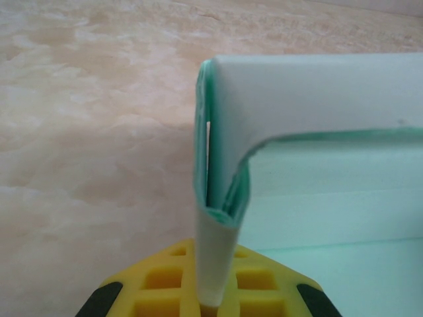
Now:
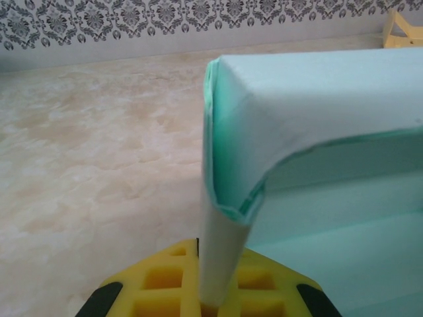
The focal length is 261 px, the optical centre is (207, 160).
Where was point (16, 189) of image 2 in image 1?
[52, 132]
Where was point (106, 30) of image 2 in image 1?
out of view
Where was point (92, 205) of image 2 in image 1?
[162, 175]
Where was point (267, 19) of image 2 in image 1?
out of view
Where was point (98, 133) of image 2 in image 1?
[148, 74]
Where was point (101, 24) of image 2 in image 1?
out of view
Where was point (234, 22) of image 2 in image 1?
out of view
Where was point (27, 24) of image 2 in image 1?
out of view
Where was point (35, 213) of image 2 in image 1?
[86, 173]
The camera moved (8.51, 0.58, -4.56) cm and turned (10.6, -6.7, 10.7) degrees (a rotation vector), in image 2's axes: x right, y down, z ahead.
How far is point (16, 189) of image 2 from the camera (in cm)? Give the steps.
Same point in image 1: (52, 132)
Lens distortion: small
Without the rotation = (52, 132) rotated by (-10.6, 6.7, -10.7) degrees = (92, 205)
Shift in x = 92 − 16 = 76 px
Pixels from centre = 92 − 207 = -115 px
Depth = (focal length × move right − pixels from centre × move ahead) / shift = (261 × 8.51 − (-115) × (-4.56)) / 76 = (2221.11 − 524.4) / 76 = 1696.71 / 76 = 22.3 cm
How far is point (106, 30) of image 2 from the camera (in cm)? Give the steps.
Same point in image 1: out of view, so can't triangulate
Estimated depth ≈ 43.9 cm
